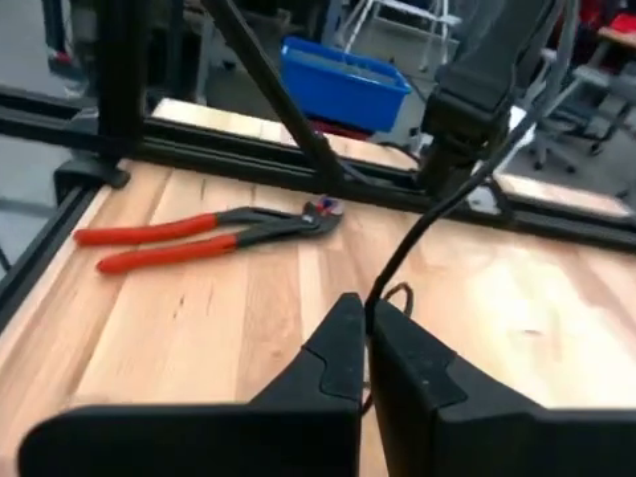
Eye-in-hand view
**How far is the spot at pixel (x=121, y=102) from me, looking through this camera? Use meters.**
Looks like 0.409 meters.

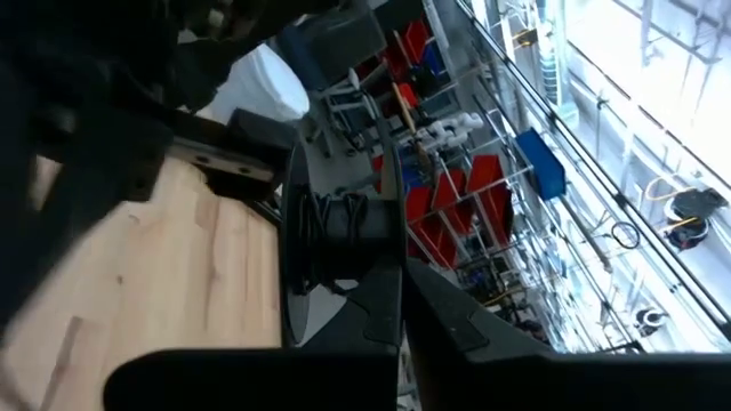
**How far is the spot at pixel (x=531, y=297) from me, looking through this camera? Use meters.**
Looks like 4.655 meters.

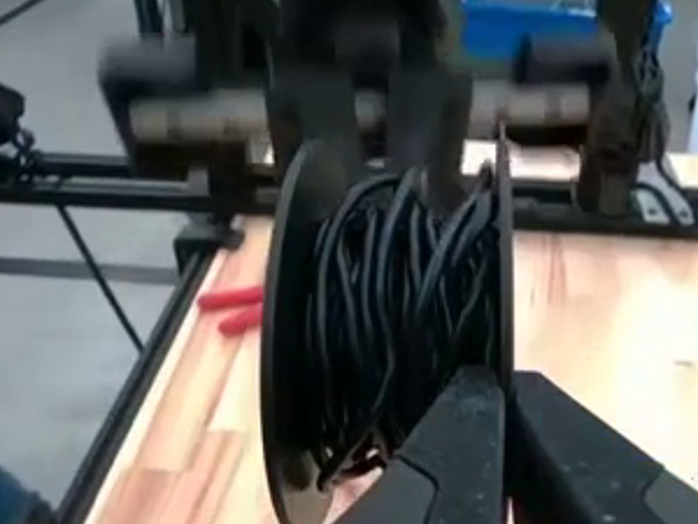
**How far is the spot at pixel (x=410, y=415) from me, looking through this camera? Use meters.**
Looks like 0.119 meters.

